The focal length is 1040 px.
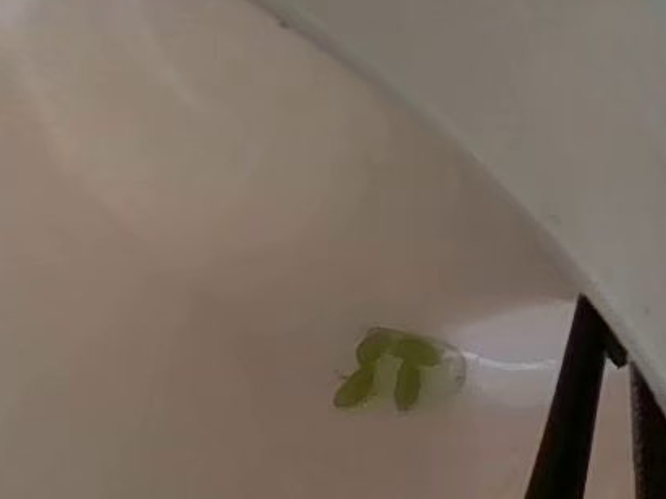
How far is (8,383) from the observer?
0.180 metres

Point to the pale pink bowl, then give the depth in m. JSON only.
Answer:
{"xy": [36, 207], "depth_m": 0.185}

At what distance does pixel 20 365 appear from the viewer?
0.182m

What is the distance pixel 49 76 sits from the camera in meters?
0.179

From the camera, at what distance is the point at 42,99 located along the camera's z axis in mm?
180

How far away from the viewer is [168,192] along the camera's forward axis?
7.43 inches

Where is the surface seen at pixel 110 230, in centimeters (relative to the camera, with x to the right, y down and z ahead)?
(-3.6, -0.3, 19.0)

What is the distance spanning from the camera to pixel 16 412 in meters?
0.180

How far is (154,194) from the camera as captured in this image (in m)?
0.189

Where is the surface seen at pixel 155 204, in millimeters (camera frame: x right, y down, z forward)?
(-29, -7, 190)

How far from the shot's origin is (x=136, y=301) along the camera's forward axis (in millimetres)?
191
